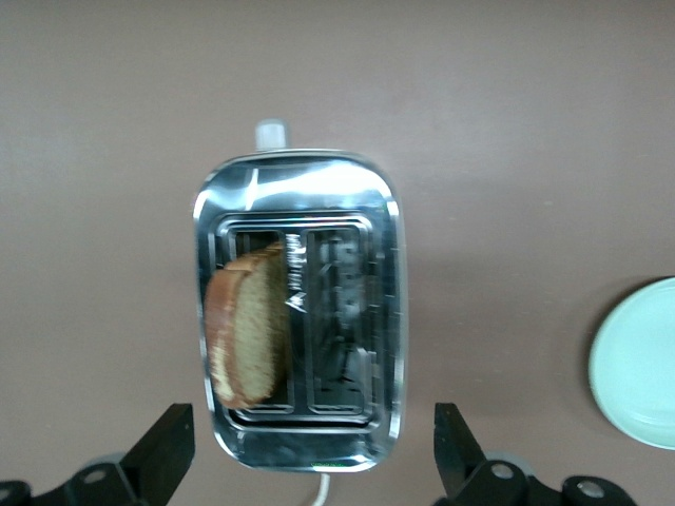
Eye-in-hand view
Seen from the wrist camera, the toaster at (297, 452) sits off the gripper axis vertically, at 10 cm down.
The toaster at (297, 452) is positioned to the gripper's left.
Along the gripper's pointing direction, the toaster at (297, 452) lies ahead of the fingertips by 14 cm.
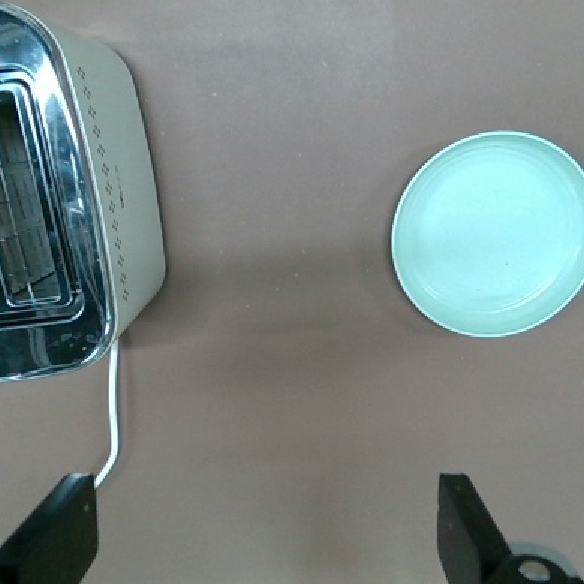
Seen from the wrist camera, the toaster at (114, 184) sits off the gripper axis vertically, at 10 cm up.
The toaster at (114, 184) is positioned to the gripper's left.
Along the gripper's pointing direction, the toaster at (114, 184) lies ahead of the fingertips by 27 cm.
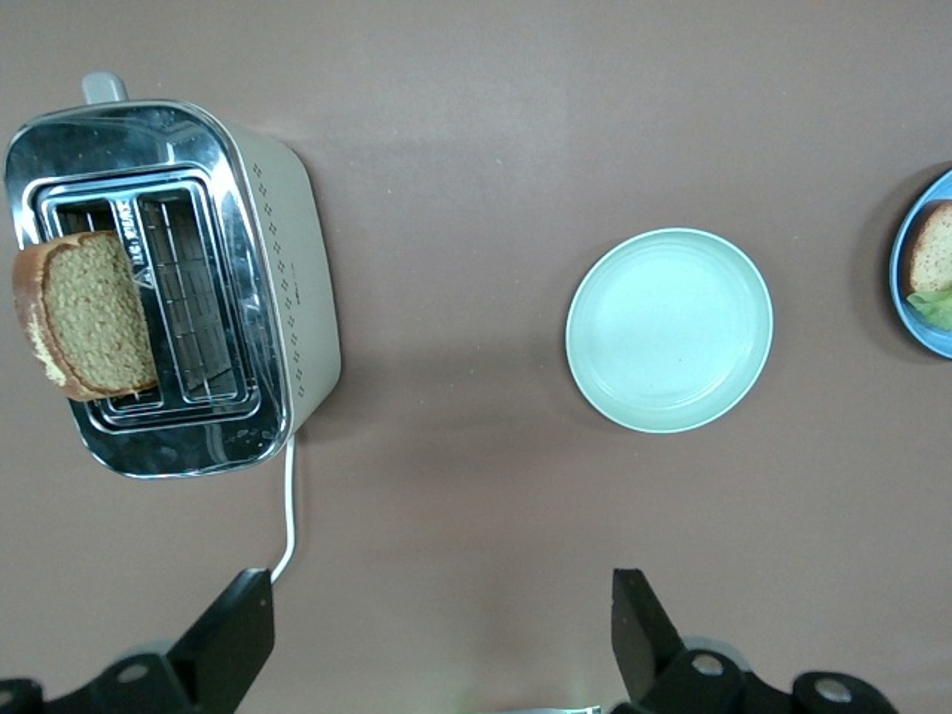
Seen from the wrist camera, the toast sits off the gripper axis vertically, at 8 cm up.
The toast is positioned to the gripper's left.
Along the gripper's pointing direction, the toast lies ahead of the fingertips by 21 cm.
